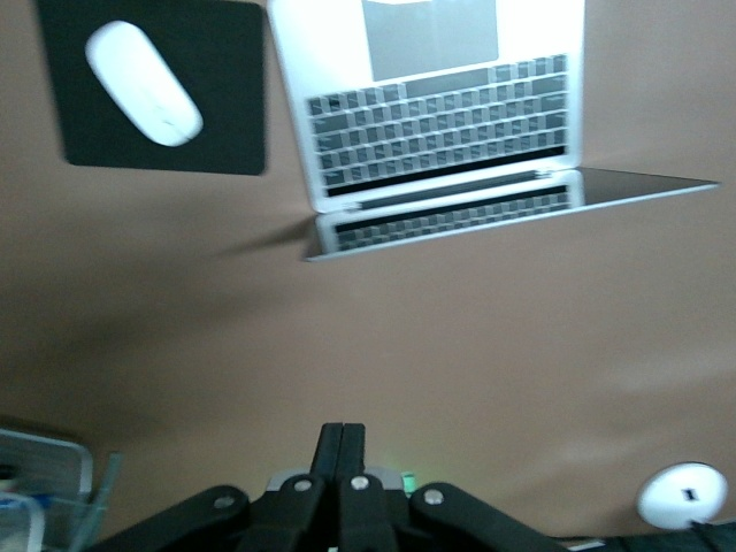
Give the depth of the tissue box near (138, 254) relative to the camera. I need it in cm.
tissue box not visible
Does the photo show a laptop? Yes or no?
yes
